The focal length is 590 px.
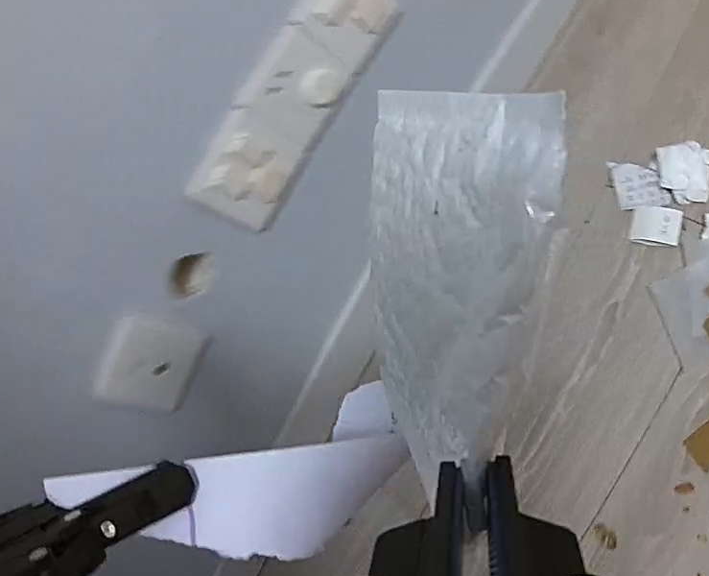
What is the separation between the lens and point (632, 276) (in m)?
0.54

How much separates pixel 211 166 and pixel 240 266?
110 millimetres

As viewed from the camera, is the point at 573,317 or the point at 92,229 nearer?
the point at 92,229

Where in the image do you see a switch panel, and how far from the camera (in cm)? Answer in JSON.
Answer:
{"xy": [295, 89], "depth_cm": 50.4}

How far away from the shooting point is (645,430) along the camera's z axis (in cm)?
49.8

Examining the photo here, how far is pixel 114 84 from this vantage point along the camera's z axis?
0.40m

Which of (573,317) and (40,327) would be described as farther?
(573,317)

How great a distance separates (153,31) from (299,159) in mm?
196

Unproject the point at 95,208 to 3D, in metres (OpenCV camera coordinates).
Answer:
(-0.207, -0.065, 0.430)

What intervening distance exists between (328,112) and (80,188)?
0.786 ft

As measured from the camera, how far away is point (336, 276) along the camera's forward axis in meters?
0.64

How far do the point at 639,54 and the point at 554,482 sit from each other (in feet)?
1.65

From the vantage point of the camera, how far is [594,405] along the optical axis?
0.54 metres

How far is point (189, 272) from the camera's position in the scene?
51.7cm

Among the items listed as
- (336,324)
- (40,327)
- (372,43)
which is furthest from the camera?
(336,324)

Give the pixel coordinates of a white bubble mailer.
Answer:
[462,262]

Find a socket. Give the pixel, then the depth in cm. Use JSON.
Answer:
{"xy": [151, 363], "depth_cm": 52.0}

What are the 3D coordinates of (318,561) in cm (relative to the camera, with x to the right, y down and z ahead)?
(-5.8, 34.4, 69.2)

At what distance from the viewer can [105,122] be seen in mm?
406

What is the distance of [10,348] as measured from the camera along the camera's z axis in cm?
41.7
